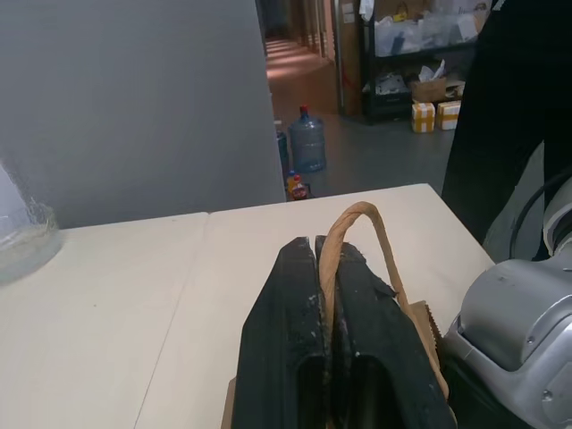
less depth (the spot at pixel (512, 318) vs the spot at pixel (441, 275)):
the spot at pixel (512, 318)
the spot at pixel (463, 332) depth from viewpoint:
189mm
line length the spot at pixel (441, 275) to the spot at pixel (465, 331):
243mm
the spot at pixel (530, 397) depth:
155mm
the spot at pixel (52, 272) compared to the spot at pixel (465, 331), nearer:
the spot at pixel (465, 331)
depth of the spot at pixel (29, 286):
520mm
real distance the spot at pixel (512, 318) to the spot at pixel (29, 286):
608mm
